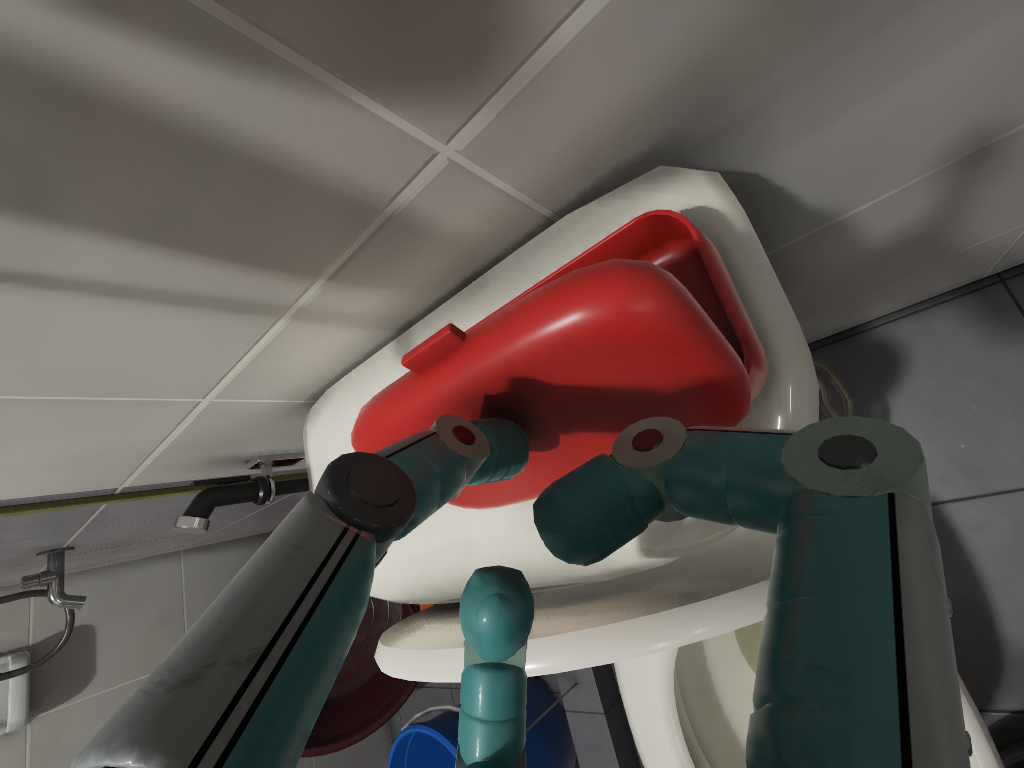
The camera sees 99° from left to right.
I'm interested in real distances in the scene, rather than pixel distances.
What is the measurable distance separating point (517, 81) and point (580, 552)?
0.16 meters

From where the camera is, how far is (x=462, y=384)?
0.12m

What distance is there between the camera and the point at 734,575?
22.0 cm

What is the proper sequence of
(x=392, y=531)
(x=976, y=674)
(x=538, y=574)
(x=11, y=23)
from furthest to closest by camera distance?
(x=976, y=674) > (x=538, y=574) > (x=11, y=23) > (x=392, y=531)

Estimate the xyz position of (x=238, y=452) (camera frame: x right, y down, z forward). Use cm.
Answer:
(-31.7, 7.9, 51.0)

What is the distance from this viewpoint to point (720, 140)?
219mm

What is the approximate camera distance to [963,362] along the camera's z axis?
69.7 cm

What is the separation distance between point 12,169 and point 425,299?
18.2cm

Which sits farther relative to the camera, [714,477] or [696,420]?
[696,420]

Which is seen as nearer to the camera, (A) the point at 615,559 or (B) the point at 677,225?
(B) the point at 677,225

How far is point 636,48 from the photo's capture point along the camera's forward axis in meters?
0.16

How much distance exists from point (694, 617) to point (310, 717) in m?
0.18

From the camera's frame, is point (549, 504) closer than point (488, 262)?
Yes

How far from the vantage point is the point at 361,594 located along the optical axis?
0.07 metres

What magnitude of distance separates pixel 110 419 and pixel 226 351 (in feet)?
0.46

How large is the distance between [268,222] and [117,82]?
0.07 m

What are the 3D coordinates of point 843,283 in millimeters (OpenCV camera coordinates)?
(385, -117, 511)

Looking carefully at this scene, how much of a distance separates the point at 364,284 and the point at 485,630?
0.21 metres

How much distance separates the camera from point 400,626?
12.31 inches

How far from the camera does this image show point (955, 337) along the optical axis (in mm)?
704

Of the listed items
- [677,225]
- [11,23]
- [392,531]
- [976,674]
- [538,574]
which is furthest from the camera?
[976,674]

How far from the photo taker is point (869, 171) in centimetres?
28.6

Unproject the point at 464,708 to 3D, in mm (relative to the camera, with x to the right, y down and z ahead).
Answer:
(-12, 84, 113)
